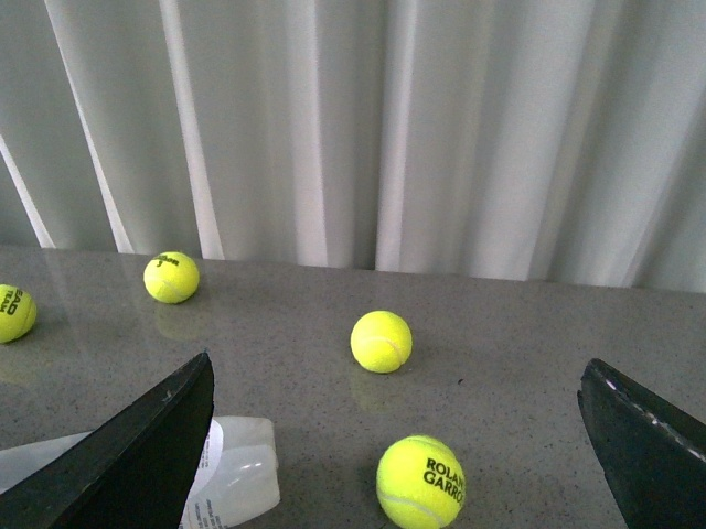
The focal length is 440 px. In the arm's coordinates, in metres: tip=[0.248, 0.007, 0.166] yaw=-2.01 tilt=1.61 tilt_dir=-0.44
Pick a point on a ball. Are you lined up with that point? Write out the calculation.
Ball: at (420, 473)
Spot straight below the gripper: below the image
Offset right in the image ≈ 0.036 m
Offset up in the image ≈ 0.134 m
Image right, in the arm's axes = (cos(yaw), sin(yaw)) = (cos(-2.01), sin(-2.01)) = (-0.425, -0.905)
Image up, in the arm's axes = (-sin(yaw), cos(yaw)) = (0.905, -0.425)
Move = offset right × image right + offset up × image up = 0.036 × (-0.425, -0.905) + 0.134 × (0.905, -0.425) = (0.106, -0.090) m
New position = tip + move = (0.248, 0.007) + (0.106, -0.090) = (0.354, -0.083) m
Distance to move = √(0.106² + (-0.090)²) = 0.139 m
Lined up (within 0.02 m)? 0.139 ≥ 0.02, so no
